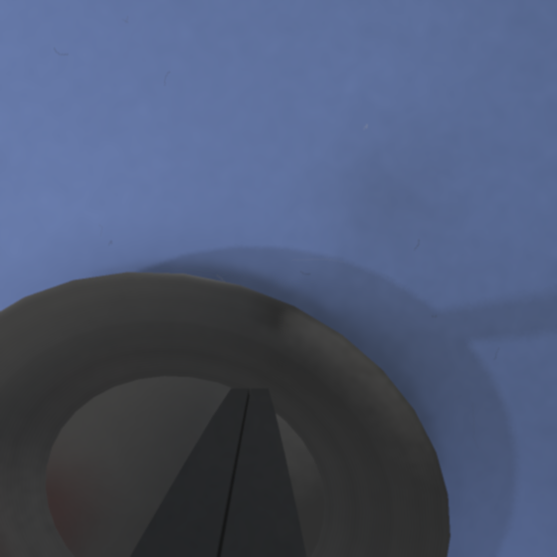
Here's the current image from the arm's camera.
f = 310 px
the depth at the plate at pixel (152, 392), in inches?
6.3
For this photo, is the point at (315, 511) or the point at (110, 186) closer to the camera?
point at (110, 186)
Tell me the distance from the viewpoint to the point at (263, 162). Answer in inches.
5.5
how far is it the point at (315, 511) to the plate at pixel (152, 392)
Answer in inches.
4.3
Give the depth of the point at (440, 175) relative to the camera. Answer in inches.
5.4
